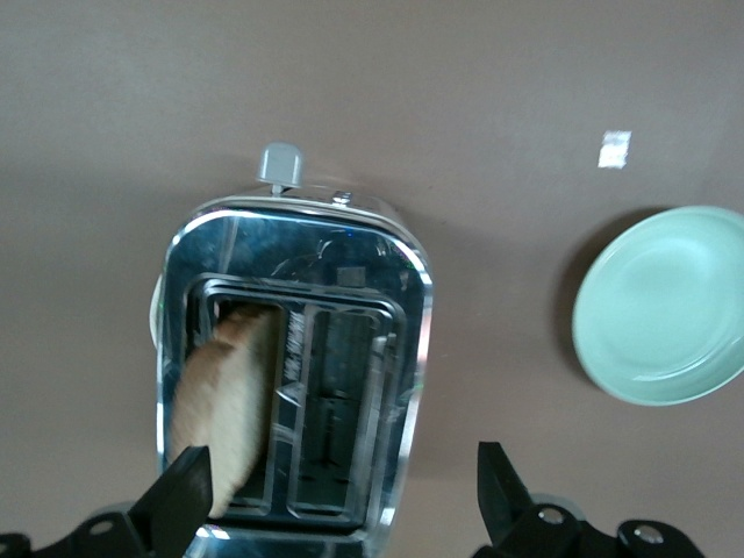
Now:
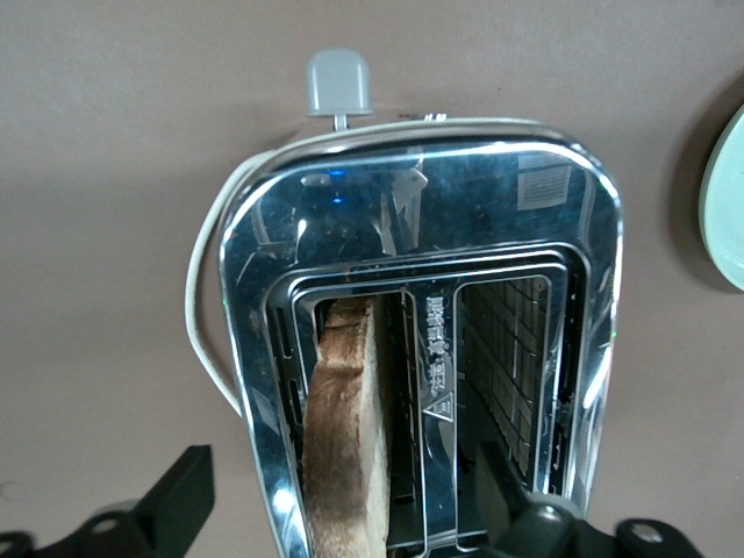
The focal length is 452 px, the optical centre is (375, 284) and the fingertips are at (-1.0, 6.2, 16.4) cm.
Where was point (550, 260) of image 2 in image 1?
[378, 307]
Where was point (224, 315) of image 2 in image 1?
[161, 294]
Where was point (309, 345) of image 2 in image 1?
[210, 327]
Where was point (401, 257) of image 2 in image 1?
[281, 282]
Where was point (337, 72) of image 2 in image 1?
[281, 159]
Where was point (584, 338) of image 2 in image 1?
[397, 368]
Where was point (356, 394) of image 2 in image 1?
[224, 359]
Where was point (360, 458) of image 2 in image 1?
[212, 397]
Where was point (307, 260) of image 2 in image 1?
[222, 271]
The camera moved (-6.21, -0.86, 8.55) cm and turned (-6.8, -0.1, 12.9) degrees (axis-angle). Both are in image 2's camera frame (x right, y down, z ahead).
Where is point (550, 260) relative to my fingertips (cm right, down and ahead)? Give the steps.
In image 1: (378, 307)
Lens distortion: small
Corrected for the turn = (378, 307) rotated by (6.8, 0.1, -12.9) degrees = (378, 252)
Shift in x = 378 - 550 = -172 px
Pixels from centre = 378 - 375 = 3 px
Depth = (focal length × move right - pixels from centre × move ahead) / shift = (452 × (-6.21) - 3 × 8.55) / (-172) = (-2806.92 - 25.65) / (-172) = -2832.57 / (-172) = 16.5 cm
Right of the camera = (x - centre x) × depth / focal length = (550 - 375) × 16.5 / 452 = 6.4 cm
Down from the camera = (y - centre y) × depth / focal length = (260 - 284) × 16.5 / 452 = -0.9 cm
From the fingertips = (right, down, depth) - fingertips = (6.4, -0.9, 16.5) - (-1.0, 6.2, 16.4) = (7.4, -7.1, 0.1) cm
Between the fingers? no
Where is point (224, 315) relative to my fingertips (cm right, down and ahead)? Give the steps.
In image 1: (161, 294)
Lens distortion: small
Corrected for the turn = (161, 294) rotated by (6.8, 0.1, -12.9) degrees = (164, 288)
Shift in x = 164 - 224 = -60 px
Pixels from centre = 164 - 375 = -211 px
Depth = (focal length × move right - pixels from centre × move ahead) / shift = (452 × (-6.21) - (-211) × 8.55) / (-60) = (-2806.92 - (-1804.05)) / (-60) = -1002.87 / (-60) = 16.7 cm
Right of the camera = (x - centre x) × depth / focal length = (224 - 375) × 16.7 / 452 = -5.6 cm
Down from the camera = (y - centre y) × depth / focal length = (315 - 284) × 16.7 / 452 = 1.1 cm
From the fingertips = (right, down, depth) - fingertips = (-5.6, 1.1, 16.7) - (-1.0, 6.2, 16.4) = (-4.6, -5.1, 0.3) cm
Between the fingers? no
